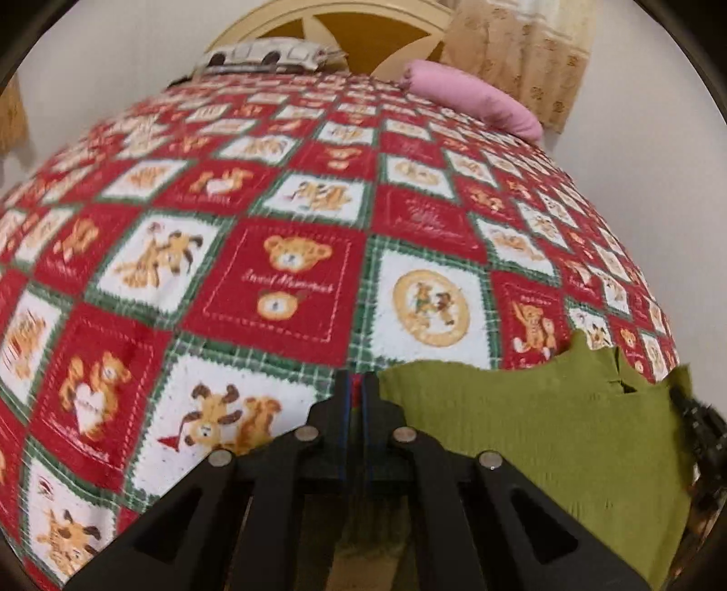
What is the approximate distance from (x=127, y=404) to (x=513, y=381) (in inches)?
7.65

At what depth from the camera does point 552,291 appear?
19.9cm

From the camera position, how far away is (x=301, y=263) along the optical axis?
16.5 centimetres

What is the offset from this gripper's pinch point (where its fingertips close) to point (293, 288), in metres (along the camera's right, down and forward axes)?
(-0.034, -0.047, 0.022)

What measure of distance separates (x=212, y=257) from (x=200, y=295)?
3.0 centimetres

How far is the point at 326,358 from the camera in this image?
133 mm

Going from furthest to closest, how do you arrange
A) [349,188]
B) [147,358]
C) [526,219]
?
[526,219]
[349,188]
[147,358]

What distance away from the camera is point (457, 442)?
0.318 feet

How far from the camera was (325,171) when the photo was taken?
24.5 cm

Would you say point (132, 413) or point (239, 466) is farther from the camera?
point (132, 413)

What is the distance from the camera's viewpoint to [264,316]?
14.0 cm

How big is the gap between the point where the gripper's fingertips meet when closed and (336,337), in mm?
25

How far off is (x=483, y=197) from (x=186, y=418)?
0.34 metres

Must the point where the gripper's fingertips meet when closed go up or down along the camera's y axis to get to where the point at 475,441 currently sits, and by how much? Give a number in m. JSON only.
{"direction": "down", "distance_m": 0.019}

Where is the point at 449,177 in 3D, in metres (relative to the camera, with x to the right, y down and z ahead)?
(0.114, -0.161, 0.296)

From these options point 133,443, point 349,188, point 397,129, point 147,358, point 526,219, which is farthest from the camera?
point 397,129

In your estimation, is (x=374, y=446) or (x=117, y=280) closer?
(x=374, y=446)

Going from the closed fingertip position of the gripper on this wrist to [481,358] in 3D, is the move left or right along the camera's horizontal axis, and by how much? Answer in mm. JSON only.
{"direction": "right", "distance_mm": 73}

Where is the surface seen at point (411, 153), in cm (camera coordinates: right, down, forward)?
(7.4, -20.7, 32.0)

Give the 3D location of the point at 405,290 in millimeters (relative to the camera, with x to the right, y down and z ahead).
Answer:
(30, -12, 165)

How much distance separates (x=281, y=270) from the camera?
0.16m

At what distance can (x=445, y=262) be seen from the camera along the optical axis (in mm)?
186

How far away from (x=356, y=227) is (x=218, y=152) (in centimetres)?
19.7

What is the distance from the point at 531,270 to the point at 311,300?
190mm

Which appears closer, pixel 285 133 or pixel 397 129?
pixel 285 133

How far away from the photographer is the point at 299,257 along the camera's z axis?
0.17 m

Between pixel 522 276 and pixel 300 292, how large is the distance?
0.17 meters
